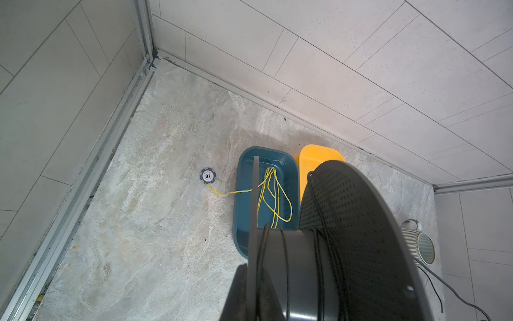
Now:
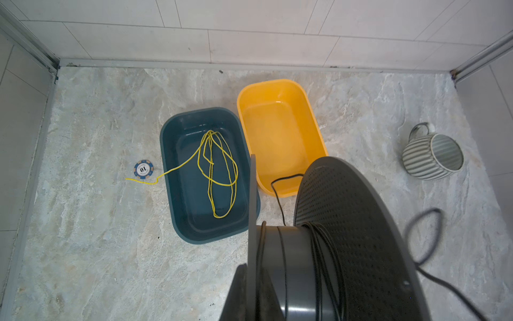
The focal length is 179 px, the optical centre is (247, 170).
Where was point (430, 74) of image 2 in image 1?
[421, 182]
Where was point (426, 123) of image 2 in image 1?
[417, 221]
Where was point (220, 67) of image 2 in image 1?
[284, 114]
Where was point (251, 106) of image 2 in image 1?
[301, 156]
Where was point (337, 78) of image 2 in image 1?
[363, 159]
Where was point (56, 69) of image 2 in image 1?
[153, 56]
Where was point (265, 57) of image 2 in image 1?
[318, 121]
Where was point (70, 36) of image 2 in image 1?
[184, 42]
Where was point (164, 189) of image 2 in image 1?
[220, 199]
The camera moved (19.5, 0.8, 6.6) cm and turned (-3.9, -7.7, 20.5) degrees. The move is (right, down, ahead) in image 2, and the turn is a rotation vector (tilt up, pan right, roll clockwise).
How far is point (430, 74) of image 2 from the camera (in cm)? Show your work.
Same point in image 1: (421, 182)
Lens distortion: small, but non-square pixels can throw off triangulation
Depth ≈ 55.4 cm
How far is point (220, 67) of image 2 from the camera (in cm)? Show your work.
Same point in image 1: (284, 114)
Lens distortion: small, but non-square pixels can throw off triangulation
Depth ≈ 48.1 cm
